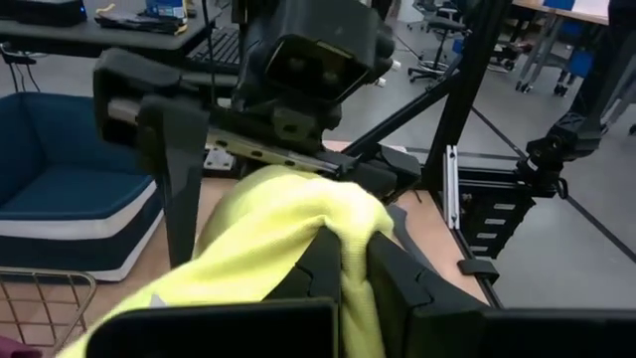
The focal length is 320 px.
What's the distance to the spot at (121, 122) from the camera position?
about 0.162 m
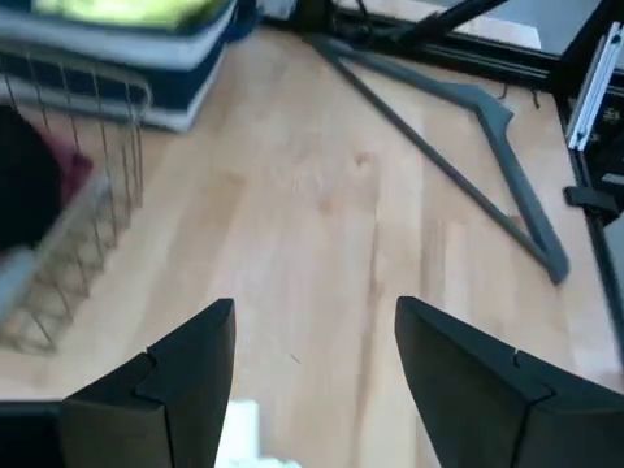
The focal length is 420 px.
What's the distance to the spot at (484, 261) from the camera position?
about 0.433 m
